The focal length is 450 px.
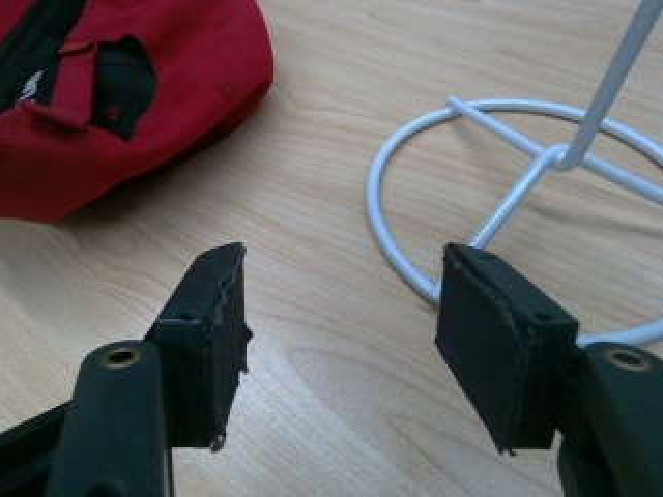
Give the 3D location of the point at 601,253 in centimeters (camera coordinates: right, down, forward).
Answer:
(10.2, 0.2, 17.6)

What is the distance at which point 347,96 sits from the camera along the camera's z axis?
0.245 metres

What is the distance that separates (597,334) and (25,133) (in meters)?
0.210

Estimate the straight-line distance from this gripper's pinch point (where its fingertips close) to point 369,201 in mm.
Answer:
82

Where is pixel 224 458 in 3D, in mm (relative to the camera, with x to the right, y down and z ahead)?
(-32, 63, 133)

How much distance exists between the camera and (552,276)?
17.0 centimetres

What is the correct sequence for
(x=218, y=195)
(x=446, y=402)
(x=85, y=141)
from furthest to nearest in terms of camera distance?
(x=218, y=195) → (x=85, y=141) → (x=446, y=402)

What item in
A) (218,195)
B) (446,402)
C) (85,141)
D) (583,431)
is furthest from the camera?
(218,195)

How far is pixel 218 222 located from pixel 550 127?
0.164 m

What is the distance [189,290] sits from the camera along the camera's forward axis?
0.261ft

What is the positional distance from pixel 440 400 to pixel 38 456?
113 mm

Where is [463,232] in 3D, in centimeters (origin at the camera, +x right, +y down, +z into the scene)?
(5.2, -0.6, 18.4)

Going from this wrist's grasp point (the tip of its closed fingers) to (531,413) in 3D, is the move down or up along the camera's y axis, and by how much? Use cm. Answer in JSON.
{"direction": "down", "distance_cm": 2.0}

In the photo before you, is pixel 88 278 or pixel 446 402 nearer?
pixel 446 402

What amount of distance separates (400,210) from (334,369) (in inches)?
2.98

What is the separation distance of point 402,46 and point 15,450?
27.7 centimetres

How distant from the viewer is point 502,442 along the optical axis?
7.8cm

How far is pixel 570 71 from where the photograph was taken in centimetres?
25.2

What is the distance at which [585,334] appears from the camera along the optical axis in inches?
6.08

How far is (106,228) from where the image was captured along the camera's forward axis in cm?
19.1

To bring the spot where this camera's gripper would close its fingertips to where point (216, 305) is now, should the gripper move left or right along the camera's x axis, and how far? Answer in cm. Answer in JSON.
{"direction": "left", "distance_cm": 2.1}

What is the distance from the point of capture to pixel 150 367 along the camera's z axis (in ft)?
0.206

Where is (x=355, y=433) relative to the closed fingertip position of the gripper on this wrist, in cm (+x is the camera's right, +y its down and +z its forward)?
(0.5, 5.0, 2.4)

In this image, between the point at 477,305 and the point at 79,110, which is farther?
the point at 79,110

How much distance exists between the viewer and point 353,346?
0.155 meters
